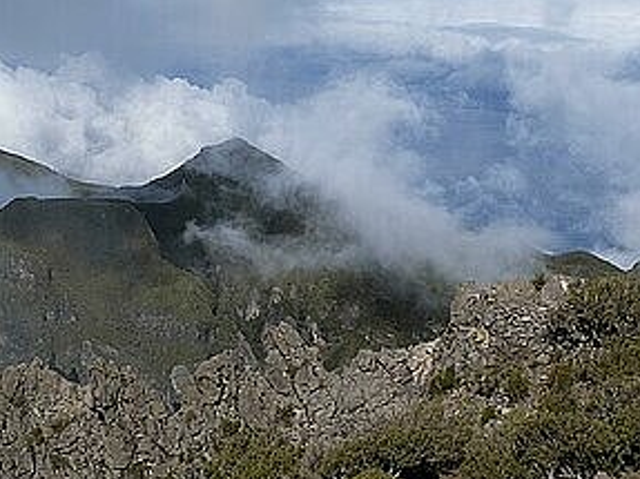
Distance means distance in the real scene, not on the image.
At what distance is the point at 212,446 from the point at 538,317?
30.6 meters

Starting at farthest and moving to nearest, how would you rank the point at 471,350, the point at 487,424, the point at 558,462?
the point at 471,350
the point at 487,424
the point at 558,462

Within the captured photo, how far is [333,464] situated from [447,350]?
1262 cm

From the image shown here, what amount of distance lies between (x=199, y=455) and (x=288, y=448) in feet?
75.6

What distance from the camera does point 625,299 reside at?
162ft

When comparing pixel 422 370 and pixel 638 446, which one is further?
pixel 422 370

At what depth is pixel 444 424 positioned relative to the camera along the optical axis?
136ft

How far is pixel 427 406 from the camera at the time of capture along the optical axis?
4620 centimetres

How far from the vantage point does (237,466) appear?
56.7 metres

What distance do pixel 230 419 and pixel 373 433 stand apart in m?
35.4

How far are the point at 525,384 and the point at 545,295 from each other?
8220 mm

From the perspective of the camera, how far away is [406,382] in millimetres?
51879

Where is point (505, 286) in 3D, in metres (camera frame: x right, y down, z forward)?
(8.29, 2.09, 53.94)

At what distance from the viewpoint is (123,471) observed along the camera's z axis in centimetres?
8017

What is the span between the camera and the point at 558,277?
53.7 m

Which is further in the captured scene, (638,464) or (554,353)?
(554,353)

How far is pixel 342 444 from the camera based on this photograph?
1753 inches

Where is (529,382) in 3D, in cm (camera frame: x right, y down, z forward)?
(776, 527, 4483)

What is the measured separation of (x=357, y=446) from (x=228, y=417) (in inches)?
1511

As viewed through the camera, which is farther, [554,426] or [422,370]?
[422,370]

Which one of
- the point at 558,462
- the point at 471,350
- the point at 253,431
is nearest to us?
the point at 558,462

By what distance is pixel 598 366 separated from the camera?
44.2 metres

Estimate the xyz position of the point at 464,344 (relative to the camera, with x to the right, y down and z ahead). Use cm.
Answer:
(608, 439, 5060)
